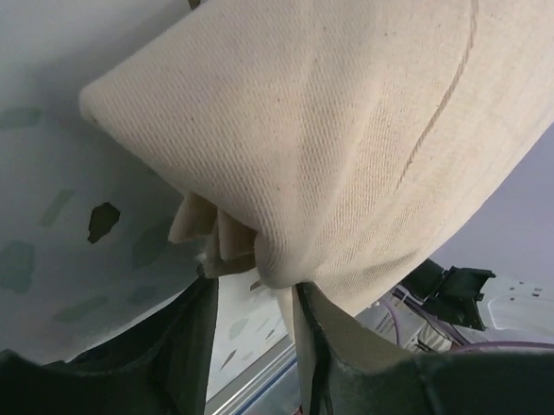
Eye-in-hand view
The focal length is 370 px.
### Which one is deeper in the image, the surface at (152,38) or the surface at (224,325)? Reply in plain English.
The surface at (224,325) is the more distant one.

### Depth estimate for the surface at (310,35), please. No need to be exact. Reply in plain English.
About 8 centimetres.

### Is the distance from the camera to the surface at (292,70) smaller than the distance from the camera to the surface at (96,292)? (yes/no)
yes

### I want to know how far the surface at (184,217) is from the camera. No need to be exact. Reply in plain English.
Close to 10 centimetres.

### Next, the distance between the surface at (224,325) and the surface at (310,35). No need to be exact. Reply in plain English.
Somewhere around 17 centimetres.

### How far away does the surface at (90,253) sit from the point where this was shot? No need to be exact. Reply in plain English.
Roughly 10 centimetres from the viewpoint.

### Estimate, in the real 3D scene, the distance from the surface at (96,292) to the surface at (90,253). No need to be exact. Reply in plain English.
Just about 2 centimetres.

